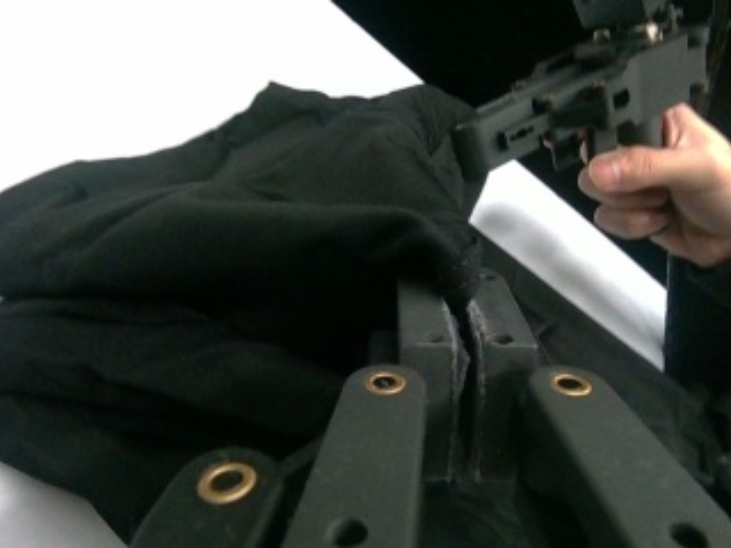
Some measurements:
### Compute the depth of the surface at (49, 113) in camera coordinates. Give it in cm. Digits only.
18.8

### Compute the depth of the surface at (181, 403) in camera coordinates. Give it in cm. Digits only.
11.3

### Compute the depth of the surface at (398, 69) in camera coordinates. Give it in cm. Digits only.
43.2

### Compute the depth of the surface at (30, 366) in camera coordinates. Give it in cm. Digits only.
10.6

### Compute the depth of the surface at (142, 311) in camera coordinates. Give it in cm. Digits only.
12.7

